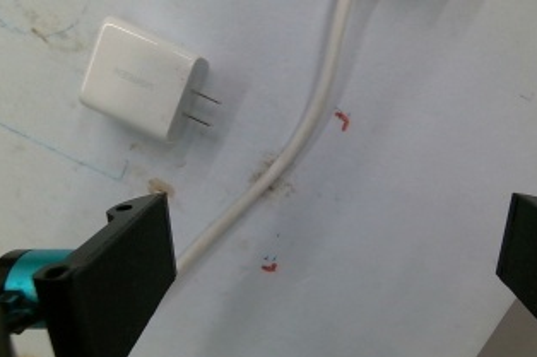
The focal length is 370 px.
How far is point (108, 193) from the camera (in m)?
0.221
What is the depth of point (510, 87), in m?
0.204
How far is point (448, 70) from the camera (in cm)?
20.3
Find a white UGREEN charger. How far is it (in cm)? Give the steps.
Location: (144, 74)
Opposite edges: (131, 125), (169, 43)
Size in pixels = √((169 - 131)² + (125 - 43)²) = 90 px
Actual size ≈ 4.5 cm
Distance = focal length × actual size / size in pixels = 370 × 4.5 / 90 = 18.5 cm
